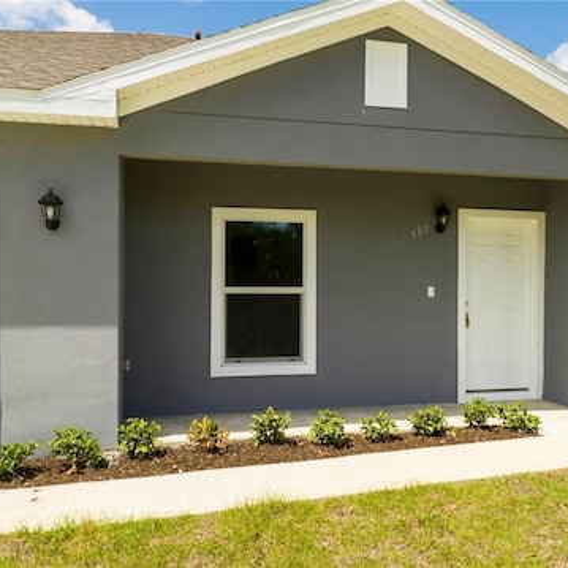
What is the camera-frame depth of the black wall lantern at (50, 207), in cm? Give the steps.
Opposite edges: (47, 190), (58, 228)
True size parallel to the image plane ~ 34.0 cm
Size in pixels = sqrt((58 - 47)**2 + (228 - 190)**2) = 40 px
Focal length ~ 580 px
Depth = focal length * true size / size in pixels = 580 * 34.0 / 40 = 493.0 cm
